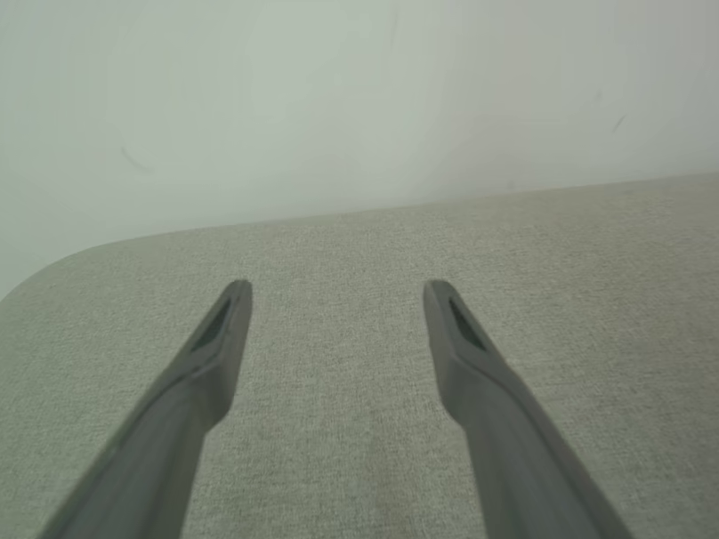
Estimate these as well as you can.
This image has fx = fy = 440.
<question>Depth reading at the point at (622, 245), in mm?</question>
<answer>Approx. 294 millimeters.</answer>
<question>Depth reading at the white wall at (298, 75), in mm?</question>
<answer>Approx. 447 millimeters.</answer>
<question>Depth reading at the point at (514, 241), in mm?</question>
<answer>Approx. 310 millimeters.</answer>
<question>Depth reading at the point at (492, 189), in mm?</question>
<answer>Approx. 539 millimeters.</answer>
<question>Depth reading at the point at (278, 257), in mm?</question>
<answer>Approx. 318 millimeters.</answer>
<question>Depth reading at the point at (445, 438), in mm?</question>
<answer>Approx. 188 millimeters.</answer>
<question>In this picture, how far from the camera is the point at (485, 357), in mm?</question>
<answer>Approx. 80 millimeters.</answer>
<question>How far apart are the white wall at (298, 75) and the point at (445, 438) in real space, point to point, in mm?</question>
<answer>Approx. 392 millimeters.</answer>
